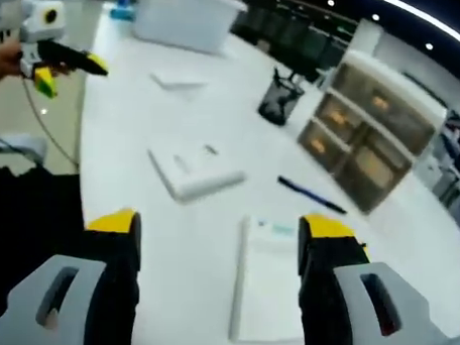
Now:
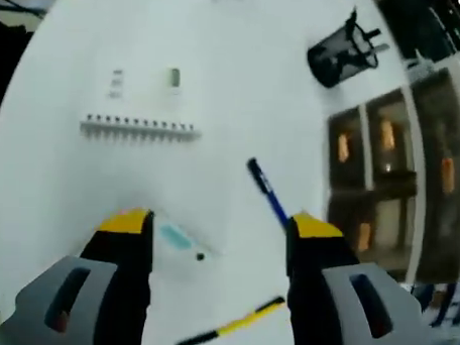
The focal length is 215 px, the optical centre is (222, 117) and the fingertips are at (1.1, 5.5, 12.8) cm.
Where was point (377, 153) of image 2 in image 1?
[338, 131]
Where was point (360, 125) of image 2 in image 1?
[318, 126]
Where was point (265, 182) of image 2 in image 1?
[295, 184]
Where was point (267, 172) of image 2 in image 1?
[291, 181]
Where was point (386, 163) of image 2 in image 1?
[347, 131]
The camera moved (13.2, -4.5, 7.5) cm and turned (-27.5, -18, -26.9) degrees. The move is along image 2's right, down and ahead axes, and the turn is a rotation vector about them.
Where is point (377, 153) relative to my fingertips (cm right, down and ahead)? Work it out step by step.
In image 1: (338, 131)
Lens distortion: too large to triangulate
Depth by eye ≈ 19.9 cm
Right of the camera ≈ 18.1 cm
Down from the camera ≈ 4.3 cm
Offset = (right, down, depth) - fingertips = (18.1, 4.3, 19.9) - (1.1, 5.5, 12.8) = (17.0, -1.2, 7.1) cm
Would the fingertips close on that exact spot? no
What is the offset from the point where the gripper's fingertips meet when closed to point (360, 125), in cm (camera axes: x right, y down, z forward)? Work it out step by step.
In image 1: (318, 126)
Lens distortion: too large to triangulate
Depth by eye ≈ 23.1 cm
Right of the camera ≈ 17.5 cm
Down from the camera ≈ 1.0 cm
Offset = (right, down, depth) - fingertips = (17.5, 1.0, 23.1) - (1.1, 5.5, 12.8) = (16.4, -4.5, 10.3) cm
Would the fingertips close on that exact spot? no
